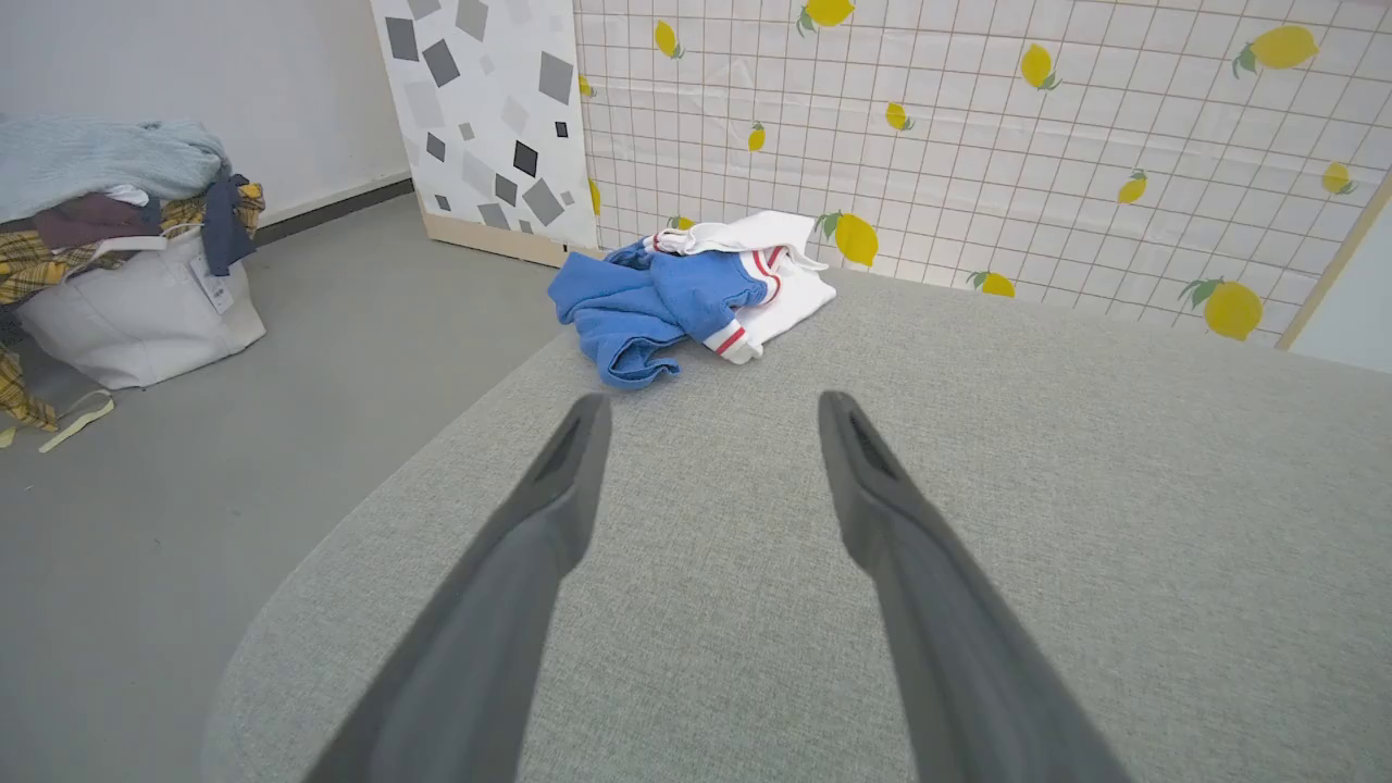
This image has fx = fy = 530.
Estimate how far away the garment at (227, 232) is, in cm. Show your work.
True size ~ 16.1 cm
Edge pixels: (221, 177), (231, 263)
Apparent size = sqrt((231 - 221)**2 + (263 - 177)**2) = 87 px
Depth = focal length * true size / apparent size = 530 * 16.1 / 87 = 98.1 cm
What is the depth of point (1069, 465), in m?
0.28
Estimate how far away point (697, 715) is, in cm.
19.3
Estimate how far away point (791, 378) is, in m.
0.35
